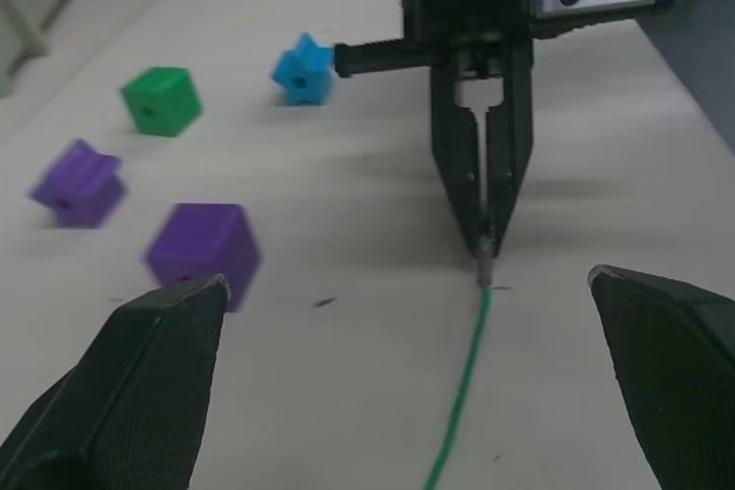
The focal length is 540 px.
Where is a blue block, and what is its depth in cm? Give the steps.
Position in the image: (302, 71)
Endpoints: (288, 102), (322, 46)
Span in the image = √((322 − 288)² + (102 − 46)²) = 66 px
True span ≈ 3.7 cm
Distance from the camera = focal length × true span ÷ span in the image = 540 × 3.7 ÷ 66 = 30.3 cm
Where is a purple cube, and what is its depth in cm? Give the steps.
Position in the image: (206, 240)
Endpoints: (161, 230), (257, 266)
Span in the image = √((257 − 161)² + (266 − 230)²) = 103 px
True span ≈ 3.7 cm
Distance from the camera = focal length × true span ÷ span in the image = 540 × 3.7 ÷ 103 = 19.4 cm
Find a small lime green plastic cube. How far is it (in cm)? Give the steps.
Position in the image: (164, 104)
Endpoints: (149, 69), (178, 134)
Span in the image = √((178 − 149)² + (134 − 69)²) = 71 px
True span ≈ 4.1 cm
Distance from the camera = focal length × true span ÷ span in the image = 540 × 4.1 ÷ 71 = 31.2 cm
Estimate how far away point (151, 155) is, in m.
0.289
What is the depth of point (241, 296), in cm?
20.0
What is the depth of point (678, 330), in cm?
7.3
